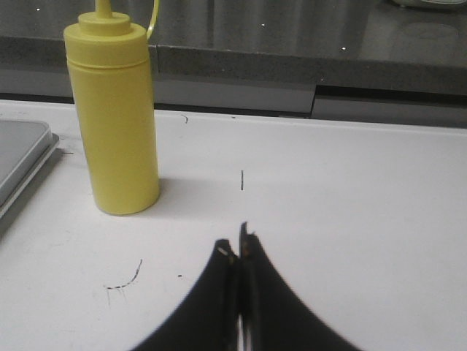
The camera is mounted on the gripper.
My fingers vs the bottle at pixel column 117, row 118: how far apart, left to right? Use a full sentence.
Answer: Measured sideways from the fingers, the position of the bottle at pixel column 117, row 118 is 9.4 cm to the left.
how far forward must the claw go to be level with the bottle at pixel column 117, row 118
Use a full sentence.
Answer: Along the tool axis, the bottle at pixel column 117, row 118 sits beyond the tool tip by 18.3 cm.
